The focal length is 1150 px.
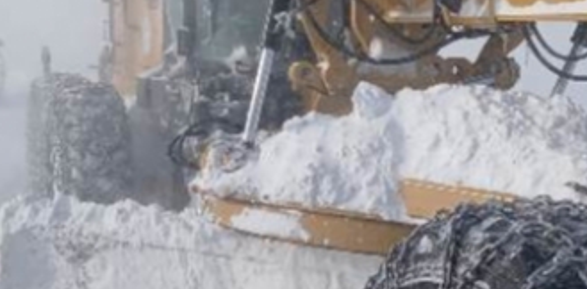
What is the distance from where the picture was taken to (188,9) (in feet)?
23.6

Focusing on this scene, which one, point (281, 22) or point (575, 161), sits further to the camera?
point (281, 22)

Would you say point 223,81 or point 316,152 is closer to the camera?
point 316,152

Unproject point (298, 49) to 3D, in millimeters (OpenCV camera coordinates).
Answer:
(27, -479, 5789)

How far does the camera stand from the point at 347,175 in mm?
4371

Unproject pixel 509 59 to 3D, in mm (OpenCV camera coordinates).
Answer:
(1161, -456, 6172)

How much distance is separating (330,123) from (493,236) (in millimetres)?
2132

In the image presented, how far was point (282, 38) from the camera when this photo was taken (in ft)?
16.2

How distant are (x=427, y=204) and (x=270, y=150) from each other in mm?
896

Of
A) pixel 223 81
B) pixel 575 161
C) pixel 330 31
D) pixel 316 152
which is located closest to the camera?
pixel 575 161

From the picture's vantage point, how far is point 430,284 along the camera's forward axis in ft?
8.63

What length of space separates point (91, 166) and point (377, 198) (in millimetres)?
3037

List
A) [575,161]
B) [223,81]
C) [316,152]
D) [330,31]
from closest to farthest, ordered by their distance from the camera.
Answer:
[575,161]
[316,152]
[330,31]
[223,81]

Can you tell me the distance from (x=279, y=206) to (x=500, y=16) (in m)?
1.18

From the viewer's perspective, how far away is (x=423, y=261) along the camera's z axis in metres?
2.69

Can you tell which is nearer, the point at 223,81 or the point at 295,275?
the point at 295,275

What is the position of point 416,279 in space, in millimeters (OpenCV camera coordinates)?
(289, 316, 2697)

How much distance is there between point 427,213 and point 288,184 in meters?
0.70

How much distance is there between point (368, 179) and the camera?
4.30 m

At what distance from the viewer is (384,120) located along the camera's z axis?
447 centimetres

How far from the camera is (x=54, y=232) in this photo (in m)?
5.57

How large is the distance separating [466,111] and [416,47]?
1.05 meters

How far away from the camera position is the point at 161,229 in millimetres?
5354
